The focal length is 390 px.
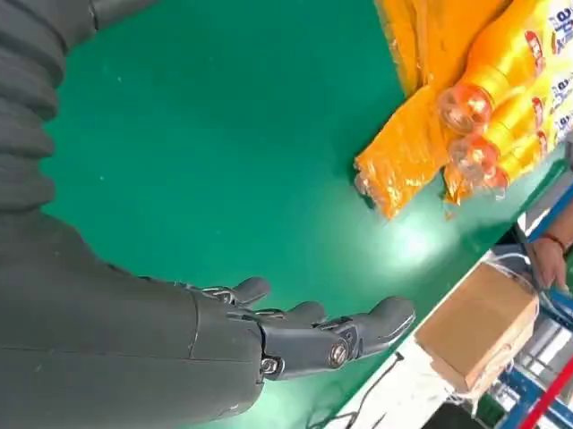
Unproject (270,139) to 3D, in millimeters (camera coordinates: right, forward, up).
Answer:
(-13, 339, 65)

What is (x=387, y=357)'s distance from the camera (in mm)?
688

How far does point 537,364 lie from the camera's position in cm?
356.3

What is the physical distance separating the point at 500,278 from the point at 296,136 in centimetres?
56.1

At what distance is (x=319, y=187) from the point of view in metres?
0.40

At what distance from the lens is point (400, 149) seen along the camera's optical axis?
0.41m

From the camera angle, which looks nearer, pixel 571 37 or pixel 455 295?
pixel 571 37

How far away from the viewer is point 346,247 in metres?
0.48

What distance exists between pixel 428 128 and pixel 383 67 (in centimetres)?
10.1

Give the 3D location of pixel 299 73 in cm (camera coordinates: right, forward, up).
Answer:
(1.1, 32.2, 11.7)

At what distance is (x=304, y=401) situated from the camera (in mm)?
608

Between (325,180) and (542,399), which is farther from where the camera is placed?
(542,399)

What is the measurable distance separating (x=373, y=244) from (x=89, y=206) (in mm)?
343

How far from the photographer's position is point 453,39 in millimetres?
386

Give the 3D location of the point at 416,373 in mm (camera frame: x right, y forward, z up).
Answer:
(255, 732, -310)

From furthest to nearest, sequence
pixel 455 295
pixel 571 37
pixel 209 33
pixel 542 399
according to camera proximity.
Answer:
pixel 542 399
pixel 455 295
pixel 571 37
pixel 209 33

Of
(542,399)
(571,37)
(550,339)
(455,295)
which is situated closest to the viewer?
(571,37)

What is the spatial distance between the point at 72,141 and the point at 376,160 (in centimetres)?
27.1

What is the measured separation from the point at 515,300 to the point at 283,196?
1.764ft

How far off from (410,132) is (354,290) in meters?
0.23

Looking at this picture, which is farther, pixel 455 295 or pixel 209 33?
pixel 455 295

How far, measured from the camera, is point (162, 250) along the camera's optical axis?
0.34 metres

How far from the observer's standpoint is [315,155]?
37.6 cm
